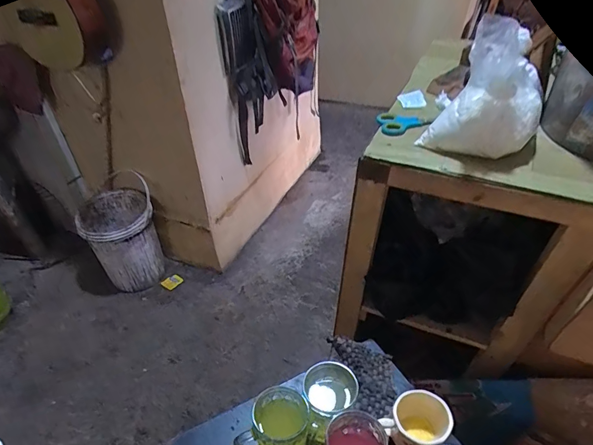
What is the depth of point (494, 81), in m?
0.476
